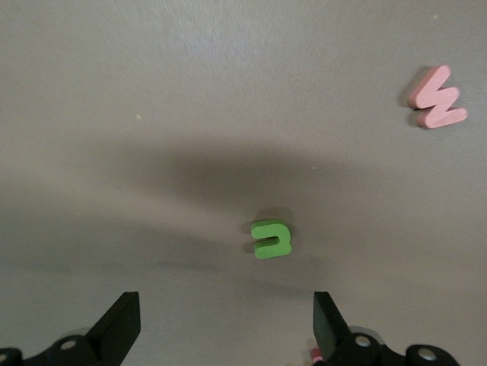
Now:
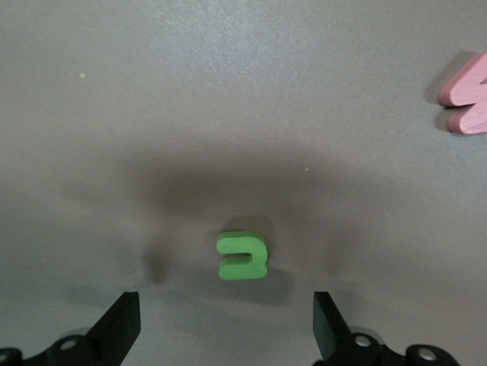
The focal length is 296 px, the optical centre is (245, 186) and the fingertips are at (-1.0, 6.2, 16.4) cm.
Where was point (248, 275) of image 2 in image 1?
[277, 253]
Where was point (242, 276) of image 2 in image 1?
[272, 254]
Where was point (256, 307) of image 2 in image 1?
[285, 278]
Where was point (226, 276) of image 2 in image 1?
[260, 255]
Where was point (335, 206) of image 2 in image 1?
[339, 193]
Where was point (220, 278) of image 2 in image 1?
[256, 258]
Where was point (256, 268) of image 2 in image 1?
[283, 247]
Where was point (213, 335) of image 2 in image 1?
[253, 303]
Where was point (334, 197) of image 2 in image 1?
[337, 186]
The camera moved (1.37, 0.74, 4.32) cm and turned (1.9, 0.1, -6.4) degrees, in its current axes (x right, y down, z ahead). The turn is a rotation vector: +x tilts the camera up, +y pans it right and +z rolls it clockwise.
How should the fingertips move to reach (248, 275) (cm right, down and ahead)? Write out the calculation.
Match in image 1: (277, 253)
Lens distortion: small
Corrected for the turn = (277, 253) rotated by (-1.9, -0.1, 6.4) degrees = (268, 267)
Parallax in x = 268 - 248 = 20 px
Pixels from centre = 268 - 245 = 23 px
Depth = (focal length * move right - pixels from centre * move ahead) / parallax = (296 * 1.37 - 23 * 4.32) / 20 = (405.52 - 99.36) / 20 = 306.16 / 20 = 15.3 cm
Right of the camera = (x - centre x) * depth / focal length = (248 - 245) * 15.3 / 296 = 0.2 cm
Down from the camera = (y - centre y) * depth / focal length = (275 - 186) * 15.3 / 296 = 4.6 cm
From the fingertips = (right, down, depth) - fingertips = (0.2, 4.6, 15.3) - (-1.0, 6.2, 16.4) = (1.2, -1.6, -1.1) cm
Would closing now pinch that exact spot? maybe
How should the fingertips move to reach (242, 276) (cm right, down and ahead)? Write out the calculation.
Match in image 1: (272, 254)
Lens distortion: small
Corrected for the turn = (272, 254) rotated by (-1.9, -0.1, 6.4) degrees = (263, 267)
Parallax in x = 263 - 242 = 21 px
Pixels from centre = 263 - 245 = 18 px
Depth = (focal length * move right - pixels from centre * move ahead) / parallax = (296 * 1.37 - 18 * 4.32) / 21 = (405.52 - 77.76) / 21 = 327.76 / 21 = 15.6 cm
Right of the camera = (x - centre x) * depth / focal length = (242 - 245) * 15.6 / 296 = -0.2 cm
Down from the camera = (y - centre y) * depth / focal length = (276 - 186) * 15.6 / 296 = 4.7 cm
From the fingertips = (right, down, depth) - fingertips = (-0.2, 4.7, 15.6) - (-1.0, 6.2, 16.4) = (0.8, -1.5, -0.8) cm
Would closing now pinch that exact spot? maybe
